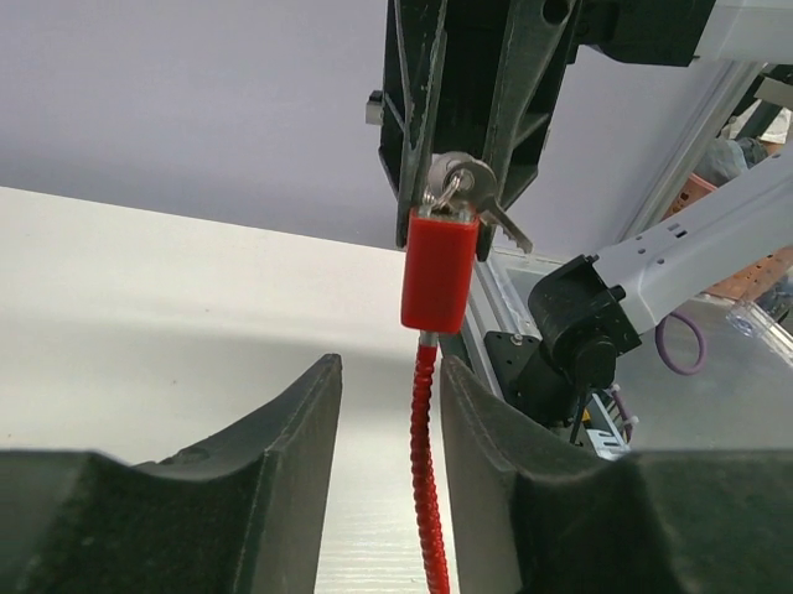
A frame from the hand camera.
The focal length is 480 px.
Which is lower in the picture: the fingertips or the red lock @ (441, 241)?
the fingertips
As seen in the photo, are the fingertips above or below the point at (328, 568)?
above
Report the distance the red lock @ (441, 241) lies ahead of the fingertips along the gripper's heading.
about 0.009 m
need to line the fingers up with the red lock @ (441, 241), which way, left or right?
right
